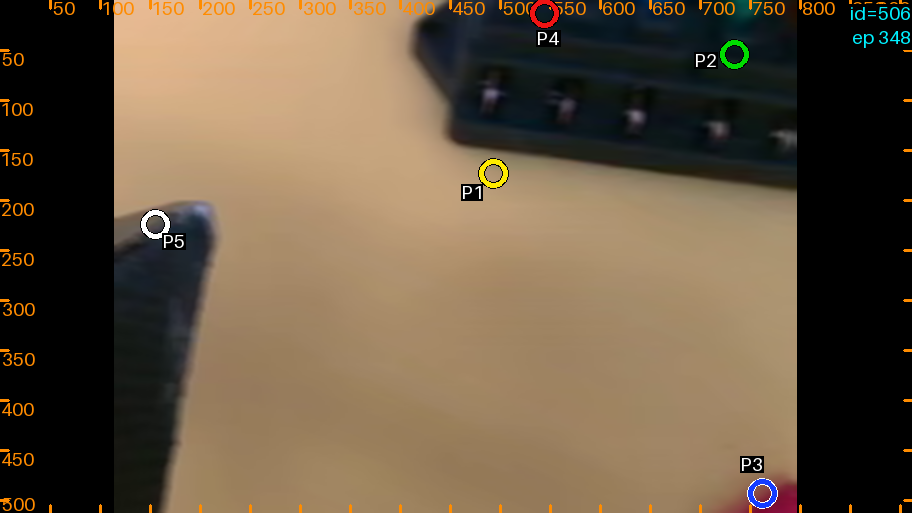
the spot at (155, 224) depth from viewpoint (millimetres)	91
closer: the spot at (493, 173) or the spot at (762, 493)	spot at (762, 493)
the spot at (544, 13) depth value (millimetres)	201
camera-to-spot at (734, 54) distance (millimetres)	199
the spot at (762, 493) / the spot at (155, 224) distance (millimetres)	125
